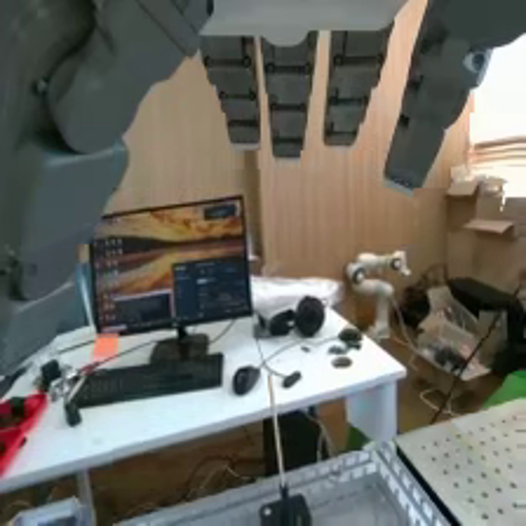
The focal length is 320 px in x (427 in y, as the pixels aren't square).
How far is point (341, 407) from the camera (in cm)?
211.9
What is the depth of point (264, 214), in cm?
271.0
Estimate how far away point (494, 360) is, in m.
2.20
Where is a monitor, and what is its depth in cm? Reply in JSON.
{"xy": [179, 266], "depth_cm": 111.7}
